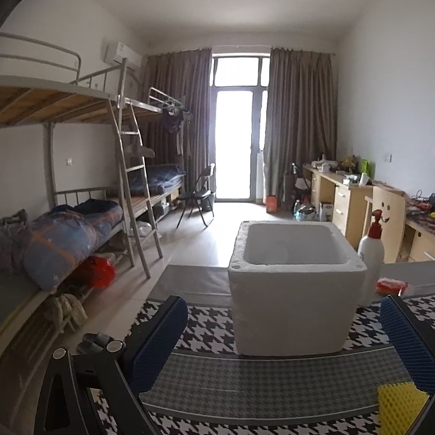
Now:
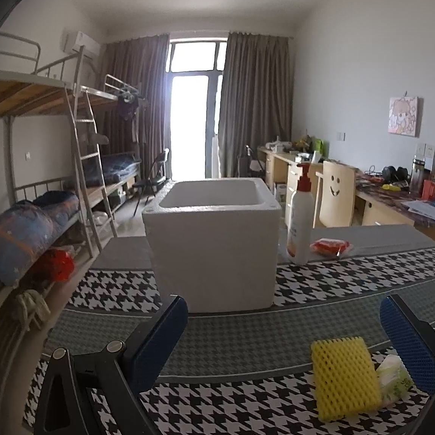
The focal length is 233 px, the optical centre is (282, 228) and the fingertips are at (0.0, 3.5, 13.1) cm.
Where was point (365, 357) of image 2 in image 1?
[424, 399]
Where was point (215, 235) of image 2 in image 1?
[304, 293]
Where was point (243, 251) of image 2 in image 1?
[327, 307]
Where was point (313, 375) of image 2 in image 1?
[379, 415]
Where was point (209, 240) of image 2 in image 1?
[297, 298]
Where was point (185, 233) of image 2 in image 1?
[273, 290]
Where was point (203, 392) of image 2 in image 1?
[281, 433]
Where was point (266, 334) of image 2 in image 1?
[337, 378]
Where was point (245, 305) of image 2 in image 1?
[317, 350]
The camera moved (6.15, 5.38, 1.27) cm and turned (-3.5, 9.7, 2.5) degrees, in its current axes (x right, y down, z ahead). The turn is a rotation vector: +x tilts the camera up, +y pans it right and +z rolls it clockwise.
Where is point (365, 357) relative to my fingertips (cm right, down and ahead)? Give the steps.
Match in image 1: (424, 399)
Lens distortion: too large to triangulate
Depth ≈ 23.1 cm
Right of the camera ≈ 9.7 cm
Down from the camera ≈ 15.1 cm
From the fingertips = (right, down, depth) - fingertips = (9.7, 15.1, 23.1) - (0.0, 3.5, 13.1) = (9.7, 11.6, 10.0) cm
Between the fingers? no
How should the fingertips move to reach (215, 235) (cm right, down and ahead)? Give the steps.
Match in image 1: (304, 293)
Lens distortion: small
Corrected for the turn = (304, 293) rotated by (3.5, -9.7, -2.5) degrees = (267, 278)
Shift in x = 267 - 215 = 52 px
Pixels from centre = 267 - 282 = -15 px
Depth = (focal length × move right - pixels from centre × move ahead) / shift = (233 × 6.15 - (-15) × 1.27) / 52 = (1432.95 - (-19.05)) / 52 = 1452 / 52 = 27.9 cm
Right of the camera ≈ -8.3 cm
Down from the camera ≈ 0.8 cm
From the fingertips = (right, down, depth) - fingertips = (-8.3, 0.8, 27.9) - (0.0, 3.5, 13.1) = (-8.3, -2.7, 14.8) cm
Between the fingers? no
